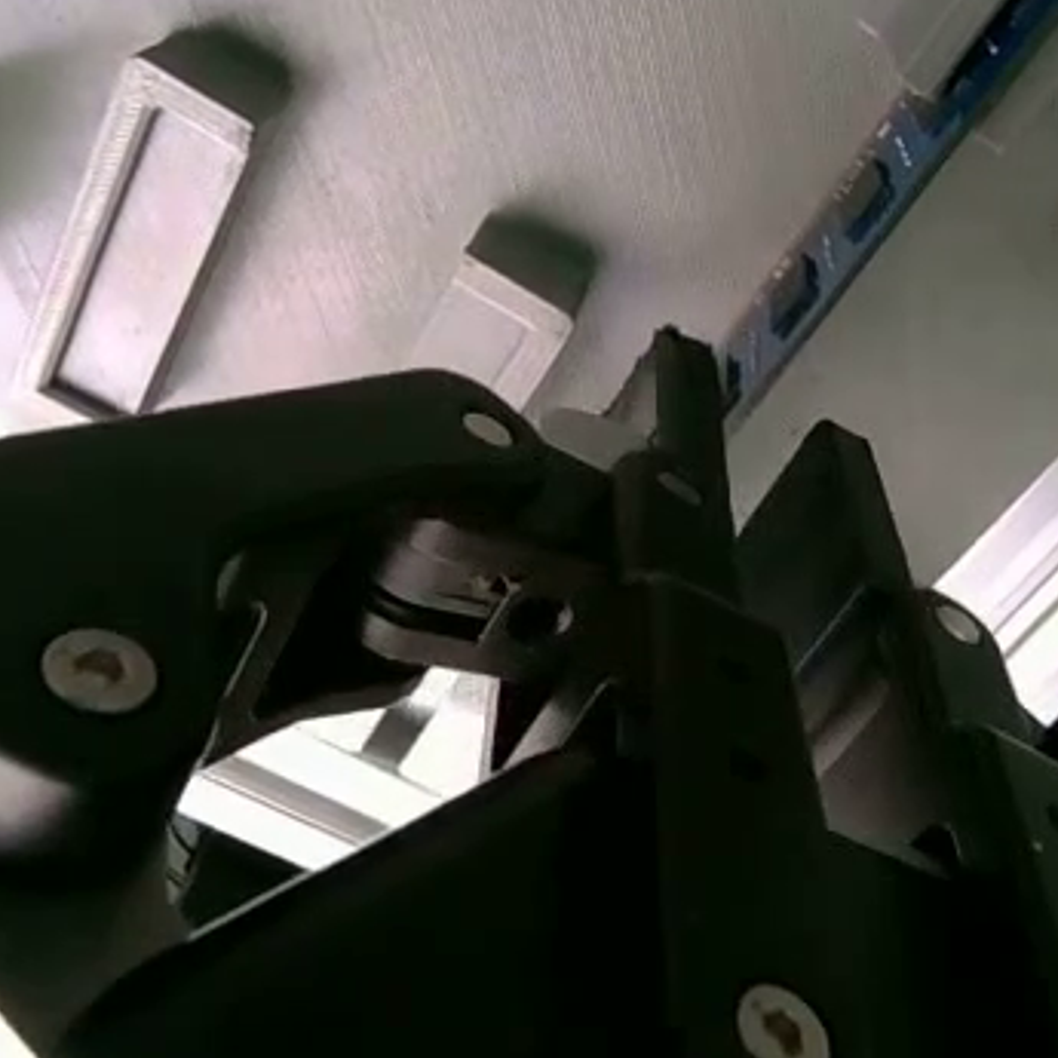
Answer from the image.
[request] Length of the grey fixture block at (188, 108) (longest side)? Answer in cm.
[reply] 5.8 cm
